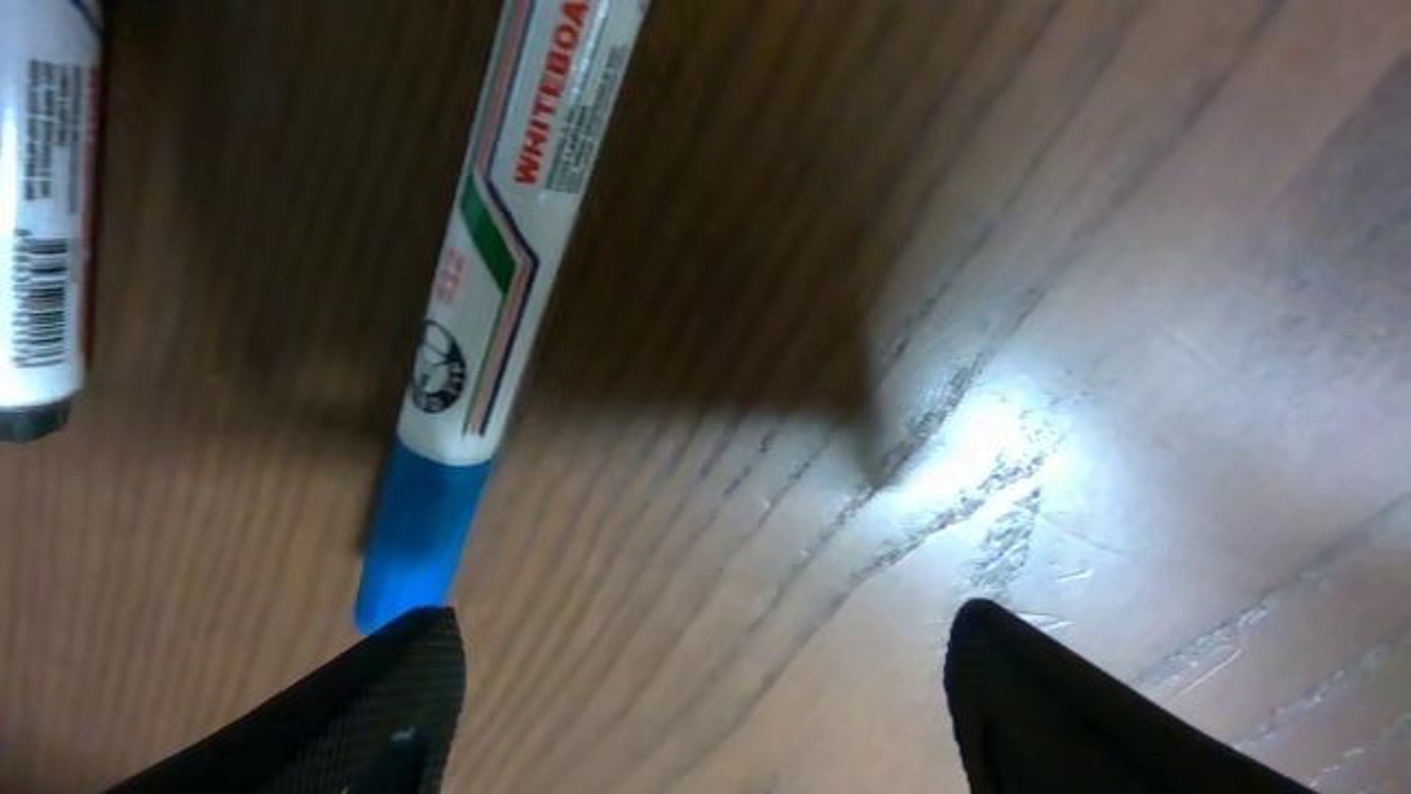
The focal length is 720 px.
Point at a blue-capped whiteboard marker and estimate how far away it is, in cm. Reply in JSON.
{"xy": [497, 287], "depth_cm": 9.5}
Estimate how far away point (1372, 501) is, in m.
0.11
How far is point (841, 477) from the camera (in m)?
0.12
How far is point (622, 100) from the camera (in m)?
0.10
